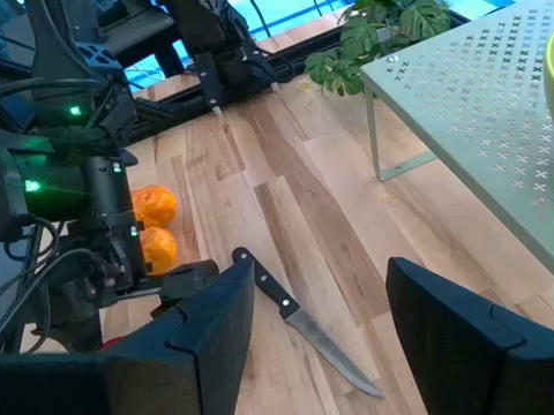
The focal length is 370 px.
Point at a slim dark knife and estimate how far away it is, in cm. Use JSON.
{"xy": [301, 323], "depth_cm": 35.6}
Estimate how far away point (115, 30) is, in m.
0.85
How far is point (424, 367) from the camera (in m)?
0.08
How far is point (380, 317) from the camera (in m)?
0.35
